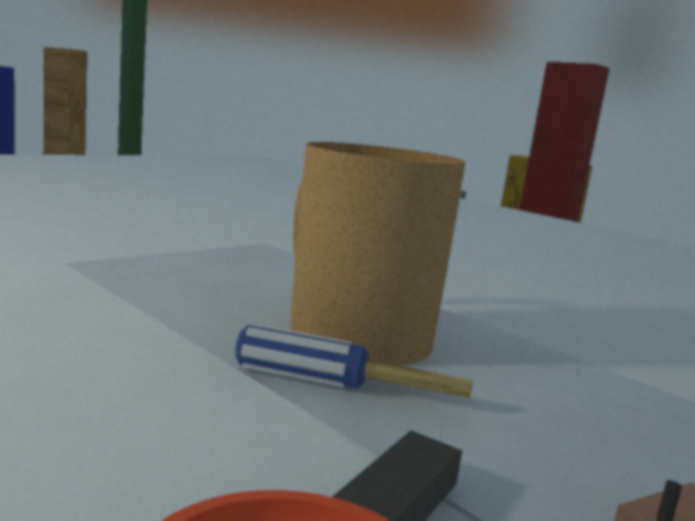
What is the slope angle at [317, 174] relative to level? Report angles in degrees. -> 90°
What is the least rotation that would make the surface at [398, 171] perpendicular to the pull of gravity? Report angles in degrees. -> 90°
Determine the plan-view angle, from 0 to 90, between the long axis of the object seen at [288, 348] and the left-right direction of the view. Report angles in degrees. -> 11°
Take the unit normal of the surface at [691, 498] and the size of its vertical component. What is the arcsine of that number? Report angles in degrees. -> 90°
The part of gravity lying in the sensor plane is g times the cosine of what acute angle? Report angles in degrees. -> 14°
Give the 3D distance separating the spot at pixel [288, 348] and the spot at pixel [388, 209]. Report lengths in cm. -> 9.4 centimeters
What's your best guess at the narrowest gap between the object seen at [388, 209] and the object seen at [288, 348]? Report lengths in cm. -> 1.9 centimeters
